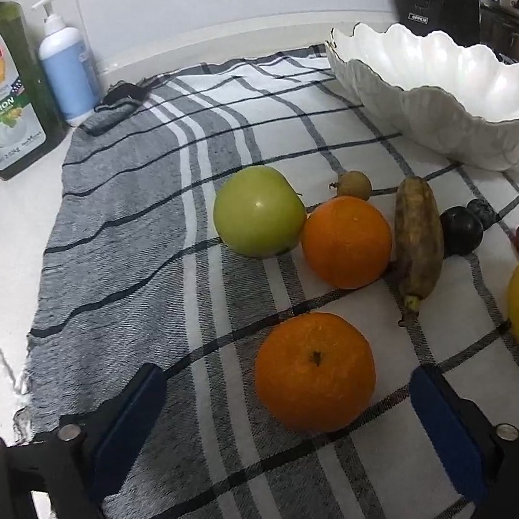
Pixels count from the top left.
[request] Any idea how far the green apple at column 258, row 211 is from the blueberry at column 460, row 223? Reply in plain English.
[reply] Roughly 115 mm.
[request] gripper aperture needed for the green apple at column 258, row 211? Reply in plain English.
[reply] Somewhere near 43 mm.
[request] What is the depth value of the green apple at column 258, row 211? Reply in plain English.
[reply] 148 mm or so.
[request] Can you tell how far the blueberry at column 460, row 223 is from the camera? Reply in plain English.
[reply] That's 165 mm.
